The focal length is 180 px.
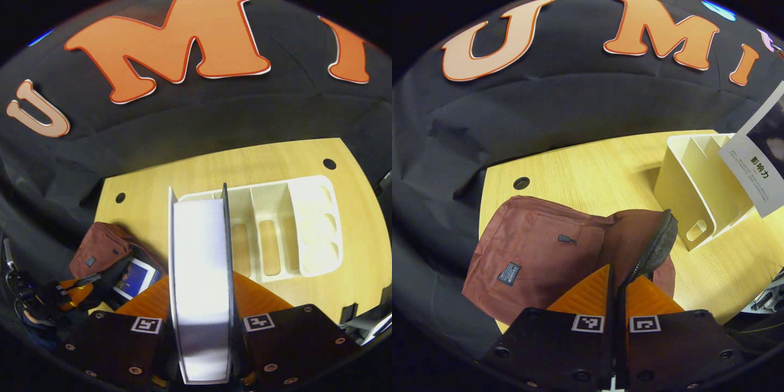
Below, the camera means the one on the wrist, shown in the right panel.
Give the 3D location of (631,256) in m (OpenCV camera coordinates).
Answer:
(0.034, 0.055, 0.128)

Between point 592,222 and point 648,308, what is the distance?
0.926 feet

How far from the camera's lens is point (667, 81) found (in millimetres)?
410

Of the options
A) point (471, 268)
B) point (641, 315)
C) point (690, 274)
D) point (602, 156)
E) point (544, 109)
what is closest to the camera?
point (641, 315)

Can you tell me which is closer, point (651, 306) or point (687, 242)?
point (651, 306)

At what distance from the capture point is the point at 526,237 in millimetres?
328

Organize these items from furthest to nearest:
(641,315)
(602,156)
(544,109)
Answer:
(602,156), (544,109), (641,315)

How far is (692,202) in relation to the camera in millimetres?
324

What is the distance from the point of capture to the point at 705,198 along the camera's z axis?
37.3cm

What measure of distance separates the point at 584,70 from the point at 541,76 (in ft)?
0.376

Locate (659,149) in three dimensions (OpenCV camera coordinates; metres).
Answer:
(0.283, -0.218, 0.634)

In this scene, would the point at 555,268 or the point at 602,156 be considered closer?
the point at 555,268

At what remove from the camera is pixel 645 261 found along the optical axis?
4.64 inches

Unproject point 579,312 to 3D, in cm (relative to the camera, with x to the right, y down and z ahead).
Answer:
(-0.7, 7.1, 7.5)

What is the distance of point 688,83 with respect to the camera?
418 mm

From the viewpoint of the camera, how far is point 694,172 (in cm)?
39.4

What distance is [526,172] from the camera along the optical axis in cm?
58.7

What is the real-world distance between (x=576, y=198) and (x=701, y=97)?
64.2 cm

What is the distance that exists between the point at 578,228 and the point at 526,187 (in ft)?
0.940

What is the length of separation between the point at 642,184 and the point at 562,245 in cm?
33.4

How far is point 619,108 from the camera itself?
1.674 feet

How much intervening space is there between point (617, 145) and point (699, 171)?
0.360 meters

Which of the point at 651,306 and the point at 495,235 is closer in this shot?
the point at 651,306
